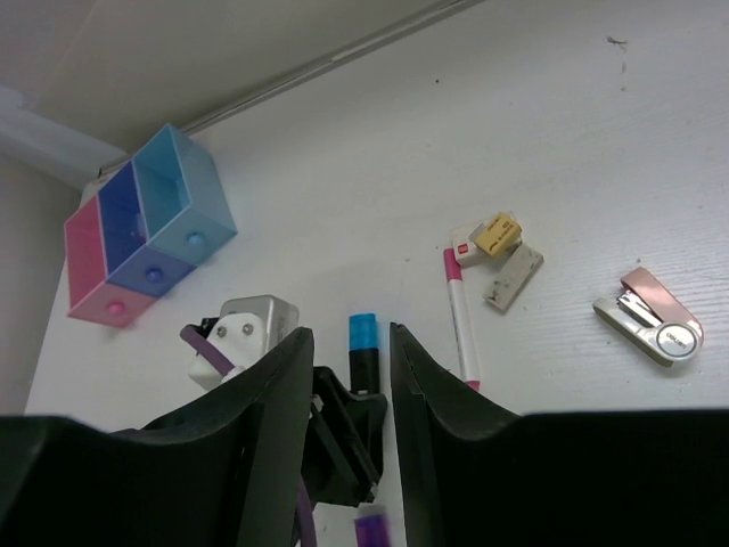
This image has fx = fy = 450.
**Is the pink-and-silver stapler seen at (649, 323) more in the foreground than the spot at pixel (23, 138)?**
yep

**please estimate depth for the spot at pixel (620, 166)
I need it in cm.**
The depth is 35.3 centimetres.

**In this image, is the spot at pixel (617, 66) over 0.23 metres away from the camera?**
yep

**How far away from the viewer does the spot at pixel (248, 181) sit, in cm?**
57.8 centimetres.

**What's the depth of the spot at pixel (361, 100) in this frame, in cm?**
It's roughly 52.3 centimetres from the lens.

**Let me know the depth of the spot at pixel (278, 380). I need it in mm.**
Maybe 96 millimetres.

